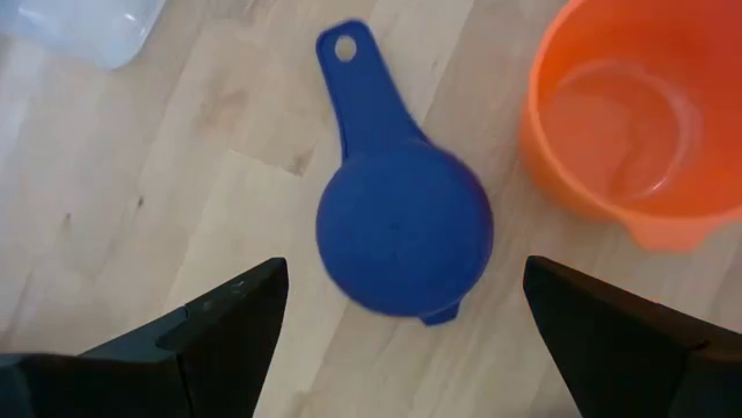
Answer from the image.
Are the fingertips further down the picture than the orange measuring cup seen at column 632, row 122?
Yes
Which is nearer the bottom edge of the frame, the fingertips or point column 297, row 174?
The fingertips
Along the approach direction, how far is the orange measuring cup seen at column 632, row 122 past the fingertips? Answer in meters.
0.074 m
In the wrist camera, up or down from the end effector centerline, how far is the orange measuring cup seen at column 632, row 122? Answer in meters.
Up 0.036 m
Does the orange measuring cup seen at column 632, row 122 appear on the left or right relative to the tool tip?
Right
